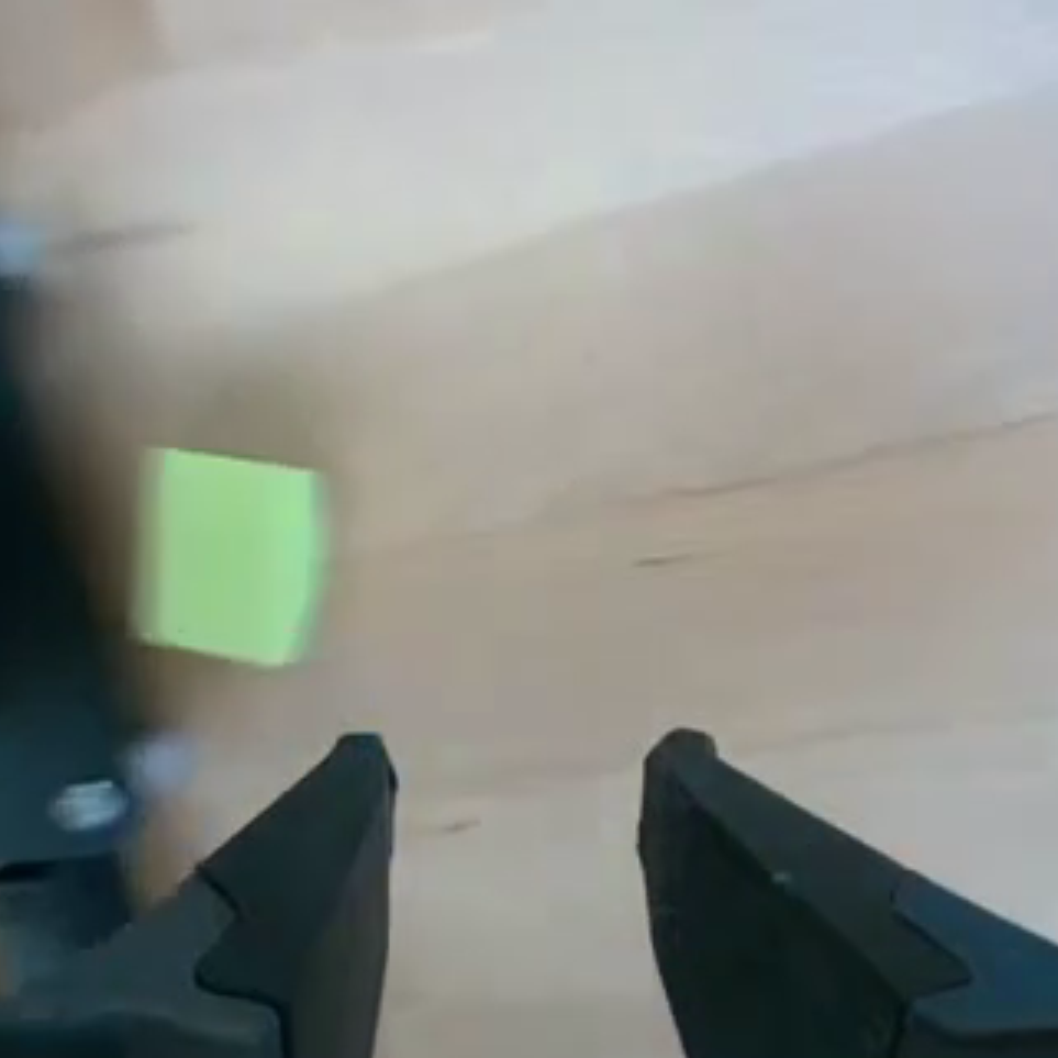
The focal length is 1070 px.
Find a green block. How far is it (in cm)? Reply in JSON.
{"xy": [232, 552], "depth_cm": 18.9}
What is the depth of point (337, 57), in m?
0.173
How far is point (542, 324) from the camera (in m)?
0.173
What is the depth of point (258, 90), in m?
0.179
